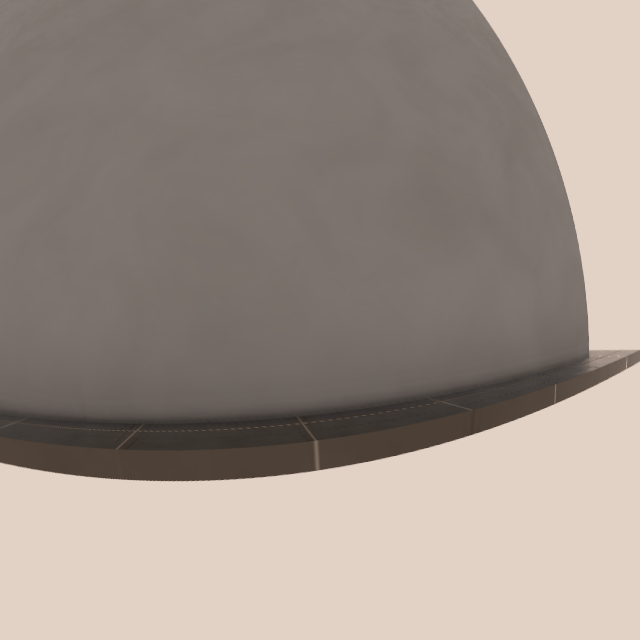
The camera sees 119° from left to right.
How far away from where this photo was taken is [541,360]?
2.522ft

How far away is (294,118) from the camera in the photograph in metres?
0.612

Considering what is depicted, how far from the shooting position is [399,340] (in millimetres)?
640

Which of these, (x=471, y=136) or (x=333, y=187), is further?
(x=471, y=136)

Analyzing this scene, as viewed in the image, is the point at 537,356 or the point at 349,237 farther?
the point at 537,356

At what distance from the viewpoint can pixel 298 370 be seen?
0.581m

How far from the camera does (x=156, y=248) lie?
20.62 inches

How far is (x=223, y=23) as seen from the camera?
0.578m

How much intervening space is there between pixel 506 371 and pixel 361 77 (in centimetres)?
91.1

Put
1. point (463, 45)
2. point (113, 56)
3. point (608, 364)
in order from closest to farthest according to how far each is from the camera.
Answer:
point (113, 56)
point (608, 364)
point (463, 45)

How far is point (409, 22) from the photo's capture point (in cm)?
76.3

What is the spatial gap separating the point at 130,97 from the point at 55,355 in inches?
24.46

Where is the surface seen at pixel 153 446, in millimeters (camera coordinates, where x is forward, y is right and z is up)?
(384, -247, -188)

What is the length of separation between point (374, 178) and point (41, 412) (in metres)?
0.903

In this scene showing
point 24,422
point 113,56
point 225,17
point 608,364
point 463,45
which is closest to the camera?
point 24,422

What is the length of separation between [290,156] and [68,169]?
521mm

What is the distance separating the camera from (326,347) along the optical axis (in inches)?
23.54

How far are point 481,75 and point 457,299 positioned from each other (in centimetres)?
98.4

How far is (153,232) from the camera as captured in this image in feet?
1.716

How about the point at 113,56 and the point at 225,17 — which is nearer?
the point at 113,56

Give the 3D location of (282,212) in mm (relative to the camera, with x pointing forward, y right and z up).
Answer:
(592, -76, 217)

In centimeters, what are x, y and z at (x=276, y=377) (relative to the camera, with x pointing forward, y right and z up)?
(56.9, -8.2, -10.8)

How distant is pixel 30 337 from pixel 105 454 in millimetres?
340
